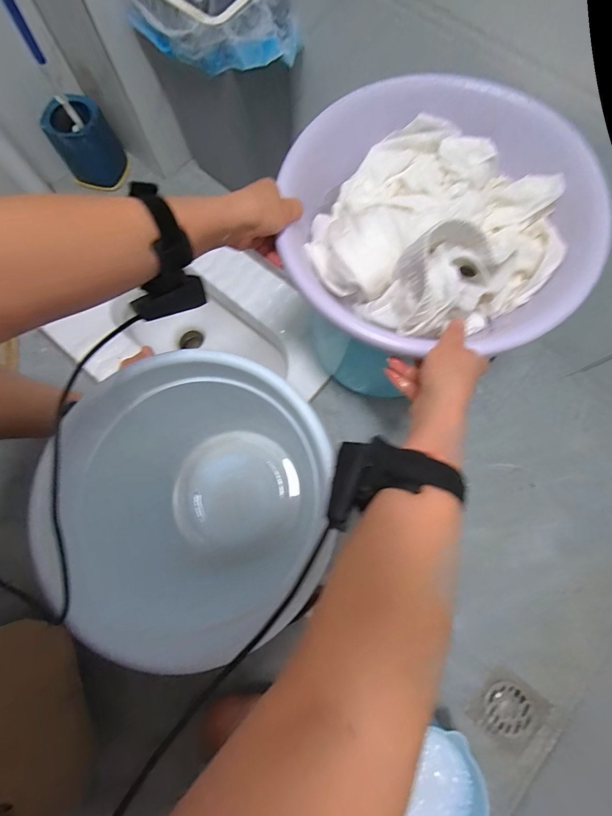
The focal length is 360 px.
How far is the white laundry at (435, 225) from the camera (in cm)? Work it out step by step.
Edge pixels: (338, 187), (541, 287)
True span ≈ 26.1 cm
Span in pixels = √((541 − 338)² + (287 − 187)²) = 226 px
Depth = focal length × true span ÷ span in pixels = 360 × 26.1 ÷ 226 = 41.6 cm
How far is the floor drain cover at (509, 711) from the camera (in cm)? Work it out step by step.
Edge pixels: (480, 688), (538, 732)
True span ≈ 11.4 cm
Span in pixels = √((538 − 480)² + (732 − 688)²) = 73 px
Depth = focal length × true span ÷ span in pixels = 360 × 11.4 ÷ 73 = 56.2 cm
